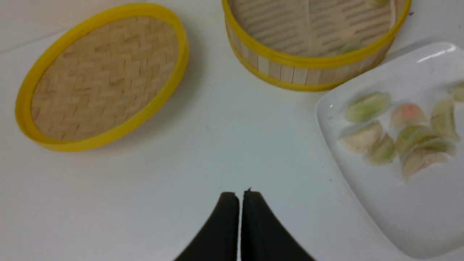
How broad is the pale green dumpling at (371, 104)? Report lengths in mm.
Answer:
33 millimetres
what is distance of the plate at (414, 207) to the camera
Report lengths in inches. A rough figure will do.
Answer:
16 inches
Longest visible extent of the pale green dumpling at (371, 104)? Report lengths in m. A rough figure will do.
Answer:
0.06 metres
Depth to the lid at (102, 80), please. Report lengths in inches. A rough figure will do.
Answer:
19 inches
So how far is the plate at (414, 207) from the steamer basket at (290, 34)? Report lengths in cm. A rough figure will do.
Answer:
27 centimetres
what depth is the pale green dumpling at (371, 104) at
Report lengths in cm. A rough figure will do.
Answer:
43 centimetres
